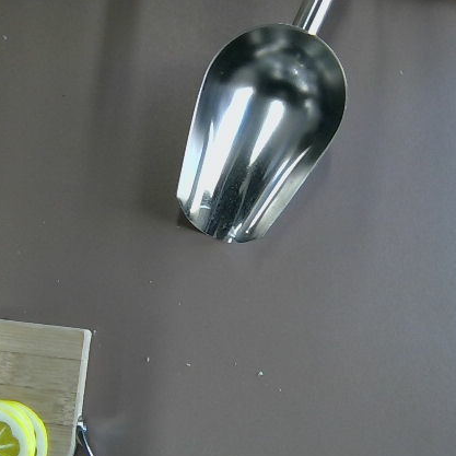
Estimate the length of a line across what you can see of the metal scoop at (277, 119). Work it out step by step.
Actual size: about 9.3 cm
Edges: (199, 93), (331, 138)
Size in the image = sqrt((331 - 199)^2 + (138 - 93)^2) = 139 px
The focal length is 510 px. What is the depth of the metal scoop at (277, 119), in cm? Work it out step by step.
Distance from the camera = focal length * actual size / size in the image = 510 * 9.3 / 139 = 34.1 cm
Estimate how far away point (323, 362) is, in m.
0.356
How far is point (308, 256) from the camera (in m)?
0.362
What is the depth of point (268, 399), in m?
0.354
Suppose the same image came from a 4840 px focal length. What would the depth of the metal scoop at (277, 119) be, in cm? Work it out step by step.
Distance from the camera = focal length * actual size / size in the image = 4840 * 9.3 / 139 = 323.8 cm
